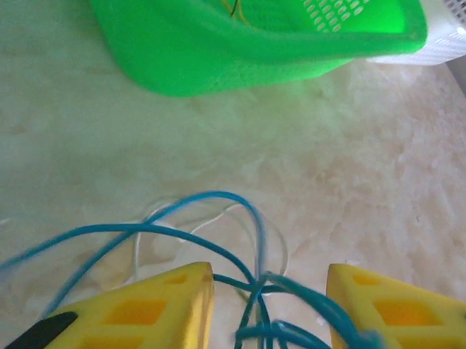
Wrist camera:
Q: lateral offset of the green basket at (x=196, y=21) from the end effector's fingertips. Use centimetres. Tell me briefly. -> Should be 2.6 cm to the left.
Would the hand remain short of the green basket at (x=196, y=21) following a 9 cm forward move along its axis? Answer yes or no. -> No
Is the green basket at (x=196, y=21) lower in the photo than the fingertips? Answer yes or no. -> No.
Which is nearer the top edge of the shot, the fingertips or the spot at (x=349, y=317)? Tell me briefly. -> The fingertips are closer to the top edge than the spot at (x=349, y=317).
